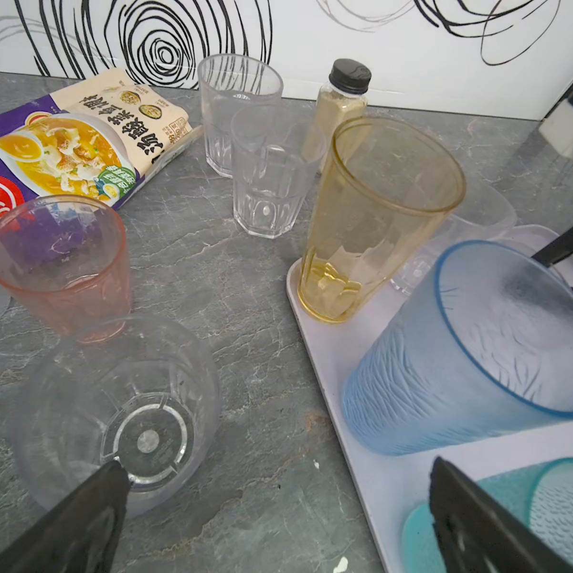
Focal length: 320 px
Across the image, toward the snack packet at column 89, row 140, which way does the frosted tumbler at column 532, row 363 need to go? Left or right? Left
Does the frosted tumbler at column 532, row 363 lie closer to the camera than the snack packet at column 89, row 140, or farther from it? Closer
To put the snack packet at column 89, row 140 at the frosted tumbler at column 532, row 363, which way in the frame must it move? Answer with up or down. Down
